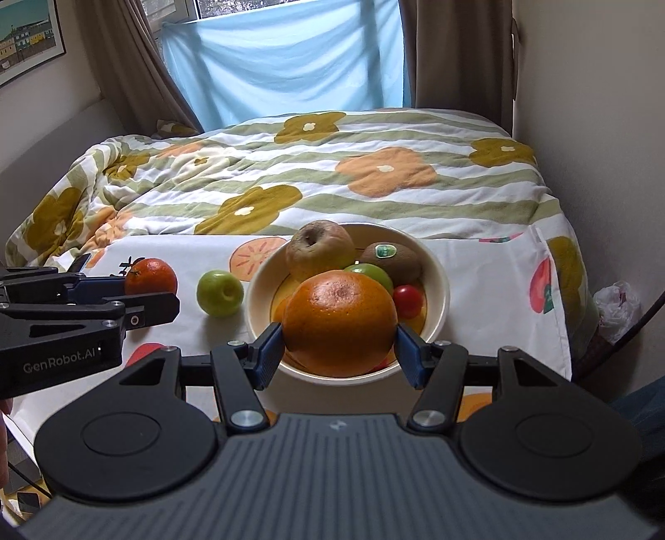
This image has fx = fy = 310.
Not the length, the width: how wide is the large orange seen at (x=340, y=317)?
(A) 7.5 cm
(B) 3.2 cm
(C) 4.9 cm
(D) 2.0 cm
C

What distance is the bowl from the camera at?
(A) 54.2 cm
(B) 34.3 cm
B

